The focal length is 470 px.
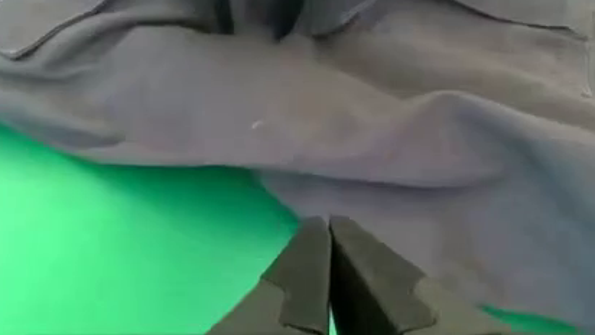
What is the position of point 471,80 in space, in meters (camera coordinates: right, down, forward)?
(0.100, -0.050, 0.273)

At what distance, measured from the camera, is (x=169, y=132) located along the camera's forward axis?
0.759 ft

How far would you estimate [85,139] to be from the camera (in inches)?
9.24

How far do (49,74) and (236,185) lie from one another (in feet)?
0.367

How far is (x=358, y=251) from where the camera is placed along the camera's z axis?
0.277 ft

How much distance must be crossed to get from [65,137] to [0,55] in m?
0.052

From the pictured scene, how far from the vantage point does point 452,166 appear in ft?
0.729

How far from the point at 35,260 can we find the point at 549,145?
0.242 metres

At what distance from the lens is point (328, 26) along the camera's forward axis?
10.76 inches

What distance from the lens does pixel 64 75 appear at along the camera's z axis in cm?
23.7

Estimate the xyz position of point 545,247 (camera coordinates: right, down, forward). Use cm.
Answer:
(11.4, 3.7, 22.0)

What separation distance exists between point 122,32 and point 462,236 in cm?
20.3

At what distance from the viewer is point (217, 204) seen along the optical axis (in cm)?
24.5

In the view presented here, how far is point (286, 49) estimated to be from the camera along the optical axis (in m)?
0.257

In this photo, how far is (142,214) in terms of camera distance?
0.772 ft

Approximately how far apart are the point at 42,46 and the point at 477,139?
0.723 ft

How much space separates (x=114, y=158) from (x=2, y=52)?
7.9 cm

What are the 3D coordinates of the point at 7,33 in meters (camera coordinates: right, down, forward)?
(-0.151, -0.070, 0.235)
